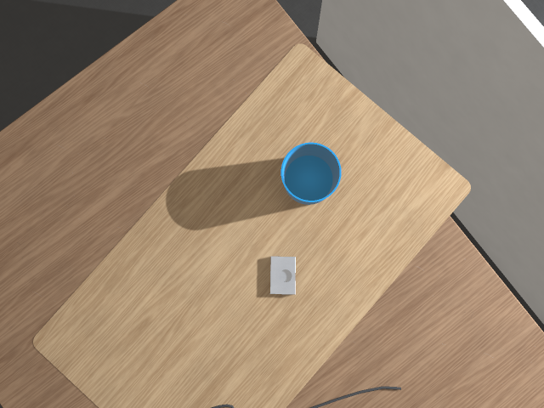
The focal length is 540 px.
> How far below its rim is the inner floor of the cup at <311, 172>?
7.6 cm.
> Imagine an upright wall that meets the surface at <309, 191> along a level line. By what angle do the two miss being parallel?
90 degrees.
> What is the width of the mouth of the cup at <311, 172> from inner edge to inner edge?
8.6 cm.
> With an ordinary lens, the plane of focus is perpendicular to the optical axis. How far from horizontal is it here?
5 degrees.
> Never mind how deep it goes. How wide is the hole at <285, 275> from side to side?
2.0 cm.
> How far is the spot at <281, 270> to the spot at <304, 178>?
15.4 cm.
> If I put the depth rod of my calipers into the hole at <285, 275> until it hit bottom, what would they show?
0.4 cm.
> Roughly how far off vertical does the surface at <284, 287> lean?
90 degrees.
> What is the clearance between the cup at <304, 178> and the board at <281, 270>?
8.7 cm.
